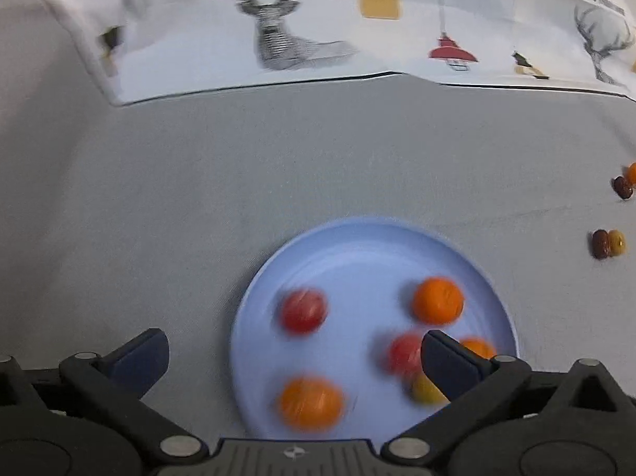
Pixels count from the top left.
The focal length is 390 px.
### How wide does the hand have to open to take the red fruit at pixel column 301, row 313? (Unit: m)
Somewhere near 0.030 meters.

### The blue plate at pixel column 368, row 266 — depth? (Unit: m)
Roughly 0.285 meters from the viewpoint.

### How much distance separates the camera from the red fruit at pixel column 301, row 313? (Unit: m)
It's 0.249 meters away.

